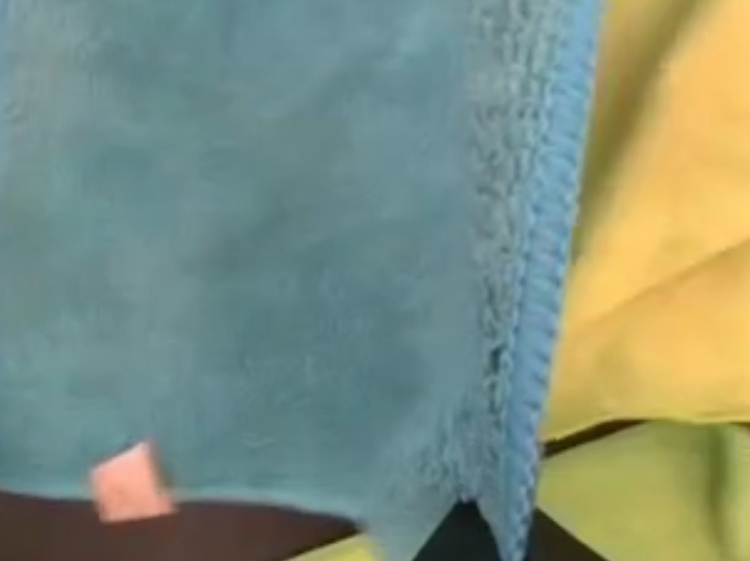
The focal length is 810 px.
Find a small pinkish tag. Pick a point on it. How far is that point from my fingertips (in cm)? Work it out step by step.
Where the fingertips would meet: at (498, 542), depth ≈ 11.0 cm
Small pinkish tag: at (132, 480), depth ≈ 25.3 cm
Ahead = object depth - fingertip depth = 25.3 - 11.0 = 14.3 cm
Right of the fingertips ≈ -10.2 cm
Down from the fingertips ≈ 0.6 cm
Straight-line distance = sqrt(ahead^2 + right^2 + down^2) = sqrt(14.3^2 + (-10.2)^2 + 0.6^2) = 17.6 cm
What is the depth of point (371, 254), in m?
0.248
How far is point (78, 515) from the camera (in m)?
0.252
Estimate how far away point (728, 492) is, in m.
0.262
